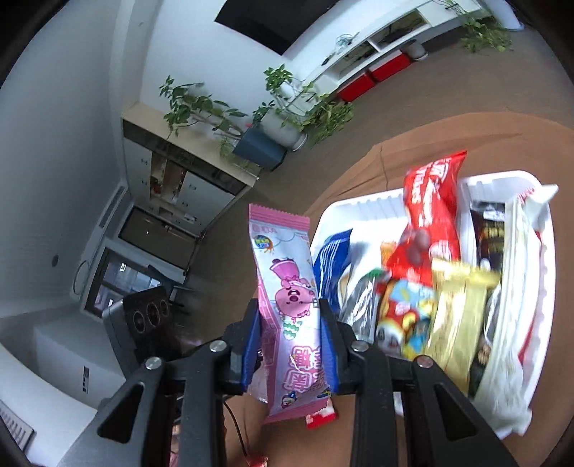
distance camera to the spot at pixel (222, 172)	2.94 m
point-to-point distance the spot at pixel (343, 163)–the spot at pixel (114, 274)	4.75 m
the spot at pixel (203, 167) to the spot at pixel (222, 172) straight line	0.30 m
